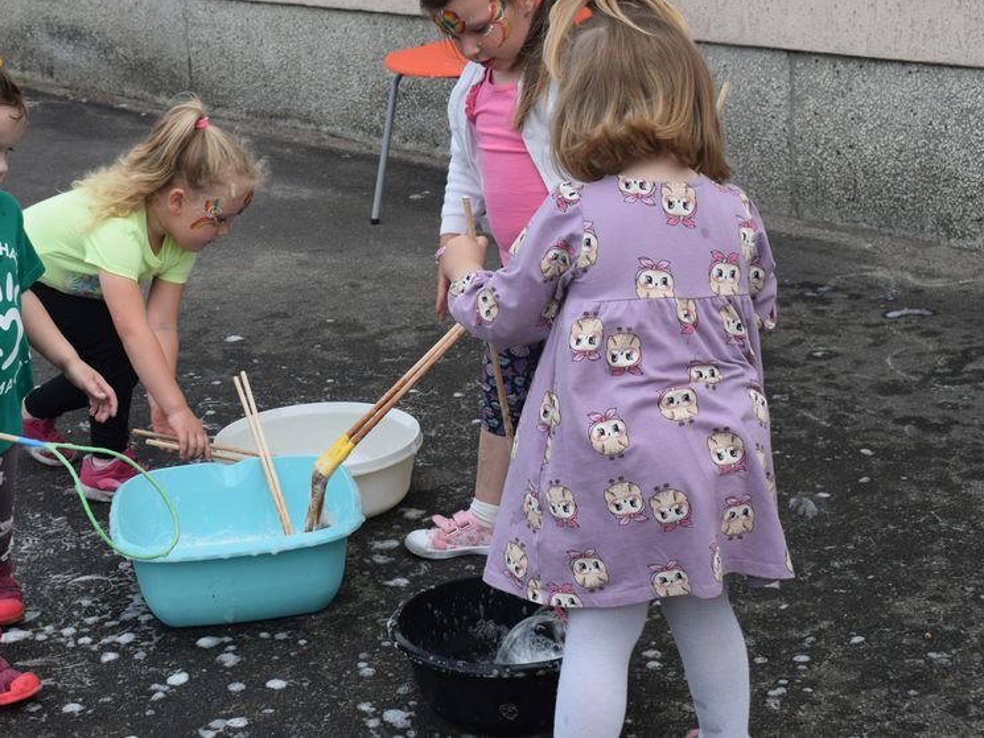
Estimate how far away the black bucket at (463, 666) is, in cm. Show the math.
Endpoints: (406, 659), (559, 660)
Physical span: about 25.8 cm
Span in the image = sqrt((559 - 406)^2 + (660 - 659)^2) = 153 px
Focal length: about 1590 px
Distance = focal length * physical span / span in the image = 1590 * 25.8 / 153 = 268.1 cm
